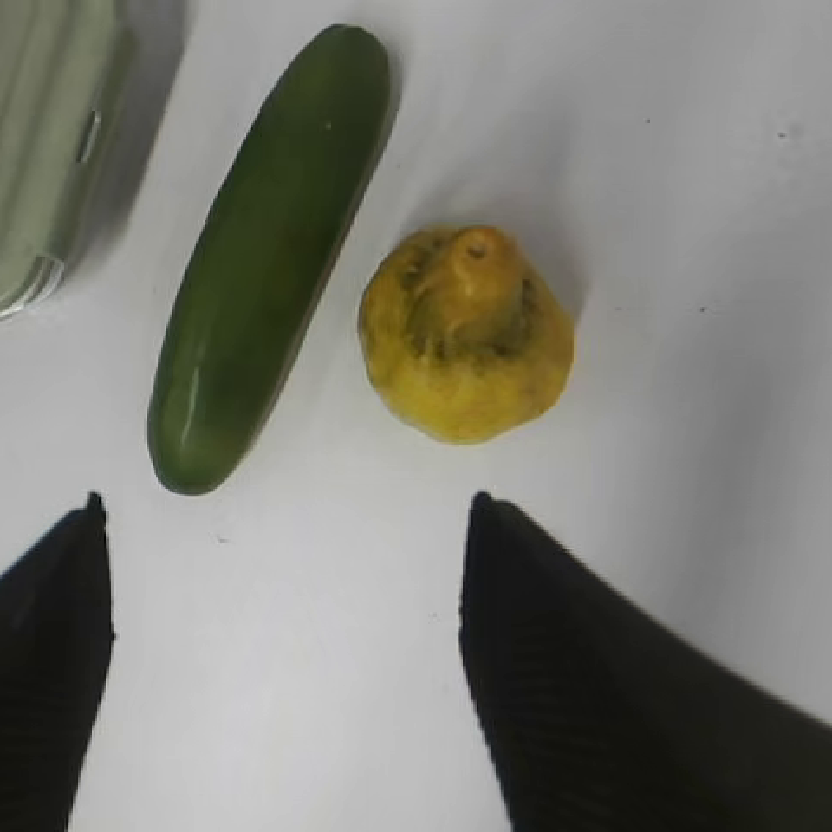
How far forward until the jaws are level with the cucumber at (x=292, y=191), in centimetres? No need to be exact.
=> 19cm
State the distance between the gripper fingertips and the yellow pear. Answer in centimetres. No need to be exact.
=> 14cm
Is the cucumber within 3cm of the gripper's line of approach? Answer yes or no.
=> yes
